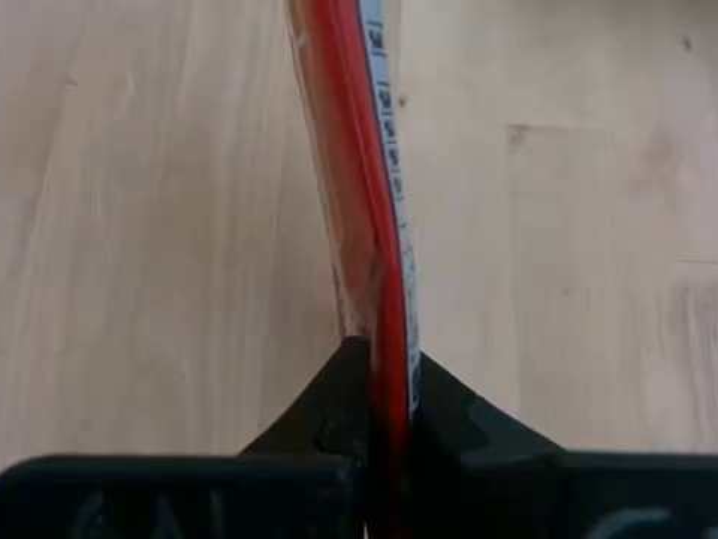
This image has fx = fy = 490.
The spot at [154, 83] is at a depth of 19.4cm.
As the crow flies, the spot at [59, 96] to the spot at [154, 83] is 3.9cm.
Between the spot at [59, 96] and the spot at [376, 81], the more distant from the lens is the spot at [59, 96].
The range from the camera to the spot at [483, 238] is 19.5cm.
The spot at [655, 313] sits 19.6cm from the camera.
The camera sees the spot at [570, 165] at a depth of 20.8cm.
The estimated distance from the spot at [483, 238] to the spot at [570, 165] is 5.2cm.
